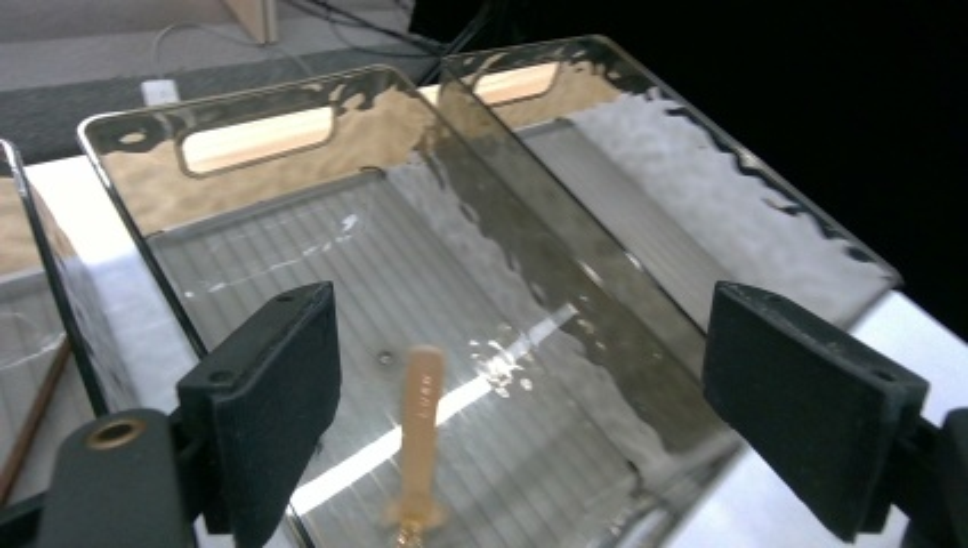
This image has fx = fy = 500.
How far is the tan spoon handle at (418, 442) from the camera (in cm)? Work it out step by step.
True size ≈ 7.9 cm
Endpoints: (413, 521), (426, 348)
Size in pixels = √((426 − 413)² + (521 − 348)²) = 173 px
Depth = focal length × true size ÷ size in pixels = 500 × 7.9 ÷ 173 = 22.8 cm
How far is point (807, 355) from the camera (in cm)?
7.3
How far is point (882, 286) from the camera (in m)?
0.28
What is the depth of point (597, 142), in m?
0.42
